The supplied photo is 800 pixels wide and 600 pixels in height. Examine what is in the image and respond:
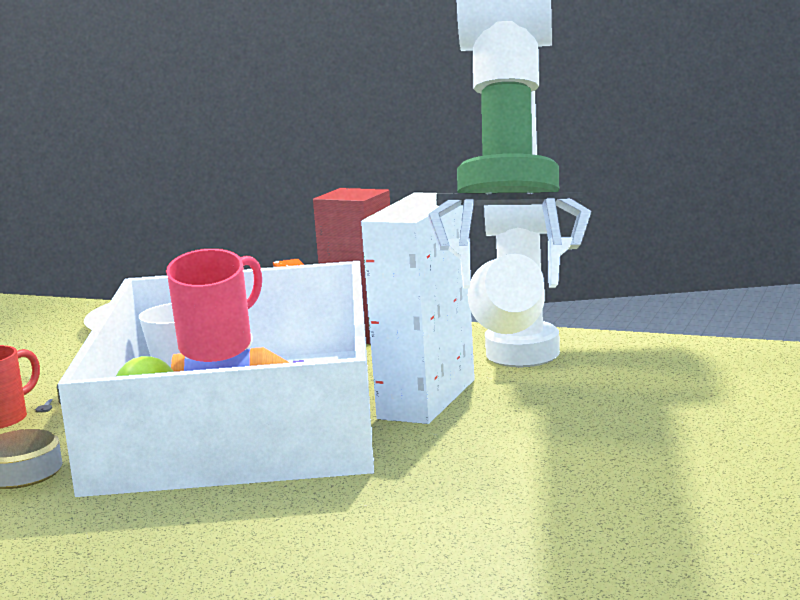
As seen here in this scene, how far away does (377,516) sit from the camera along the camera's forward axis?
1.171 meters

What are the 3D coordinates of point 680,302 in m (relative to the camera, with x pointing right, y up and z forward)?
(0.931, -0.008, 4.180)

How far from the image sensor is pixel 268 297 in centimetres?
161.6

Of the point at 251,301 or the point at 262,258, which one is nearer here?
the point at 251,301

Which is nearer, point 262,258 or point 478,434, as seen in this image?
point 478,434

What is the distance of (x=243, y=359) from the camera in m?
1.439

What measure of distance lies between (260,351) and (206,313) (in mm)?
115

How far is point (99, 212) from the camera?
413.4cm

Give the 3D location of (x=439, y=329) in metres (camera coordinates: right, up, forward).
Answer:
(0.044, -0.033, 1.397)

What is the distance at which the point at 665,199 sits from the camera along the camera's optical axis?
4198 millimetres

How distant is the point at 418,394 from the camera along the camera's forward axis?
1.377 meters

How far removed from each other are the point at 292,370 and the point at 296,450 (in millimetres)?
84

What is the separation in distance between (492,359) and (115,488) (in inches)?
20.23

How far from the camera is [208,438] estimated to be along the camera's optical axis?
49.14 inches

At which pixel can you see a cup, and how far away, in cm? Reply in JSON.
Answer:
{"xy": [507, 294], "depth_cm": 98.1}

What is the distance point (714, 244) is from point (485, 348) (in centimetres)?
280.2

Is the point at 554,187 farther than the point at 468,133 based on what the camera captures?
No

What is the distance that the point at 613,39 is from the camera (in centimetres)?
404.7
